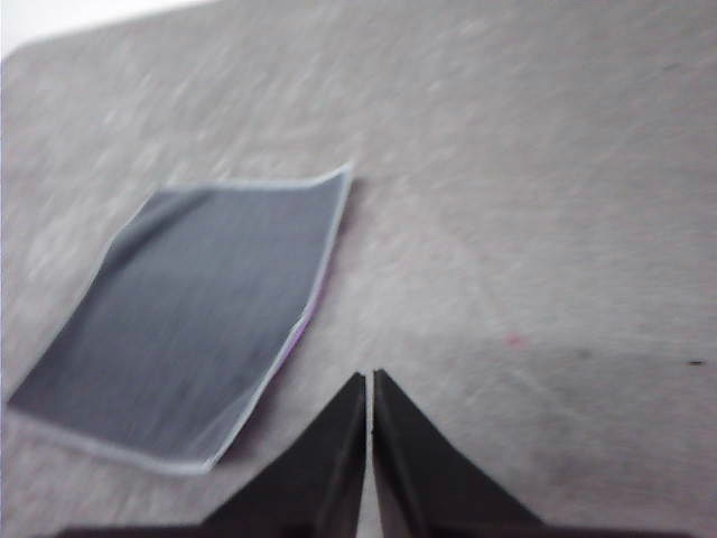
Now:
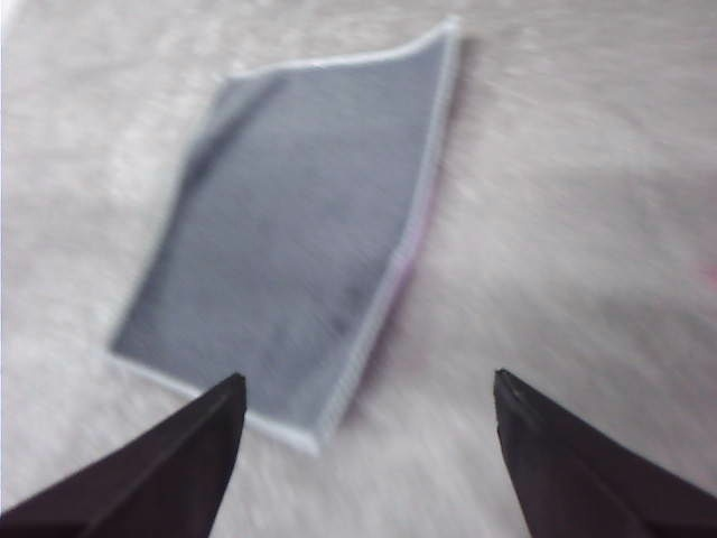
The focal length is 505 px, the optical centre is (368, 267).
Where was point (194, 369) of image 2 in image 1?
[90, 424]
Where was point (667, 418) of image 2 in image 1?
[481, 435]
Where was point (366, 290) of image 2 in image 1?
[265, 353]
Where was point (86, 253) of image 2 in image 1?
out of view
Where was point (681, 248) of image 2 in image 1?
[491, 321]
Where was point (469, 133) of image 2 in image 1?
[356, 242]
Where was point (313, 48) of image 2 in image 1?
[240, 175]
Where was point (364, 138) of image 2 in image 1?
[275, 240]
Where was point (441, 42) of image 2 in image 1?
[340, 180]
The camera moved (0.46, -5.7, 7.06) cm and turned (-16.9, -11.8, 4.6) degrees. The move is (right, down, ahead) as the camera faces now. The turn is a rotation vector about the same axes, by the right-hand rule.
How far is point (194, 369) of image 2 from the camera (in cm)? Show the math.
In image 1: (90, 424)
Lens distortion: small
Without the rotation = (90, 424) rotated by (16.9, 11.8, -4.6) degrees = (229, 279)
Shift in y = 279 - 369 = -90 px
Pixels from centre = 279 - 267 = 12 px
Depth = (focal length * move down - pixels from centre * move ahead) / shift = (505 * (-5.7) - 12 * 7.06) / (-90) = (-2878.5 - 84.72) / (-90) = -2963.22 / (-90) = 32.9 cm
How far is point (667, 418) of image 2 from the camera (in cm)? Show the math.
In image 1: (481, 435)
Lens distortion: small
Without the rotation = (481, 435) rotated by (16.9, 11.8, -4.6) degrees = (596, 272)
Shift in y = 272 - 418 = -146 px
Pixels from centre = 272 - 267 = 5 px
Depth = (focal length * move down - pixels from centre * move ahead) / shift = (505 * (-5.7) - 5 * 7.06) / (-146) = (-2878.5 - 35.3) / (-146) = -2913.8 / (-146) = 20.0 cm
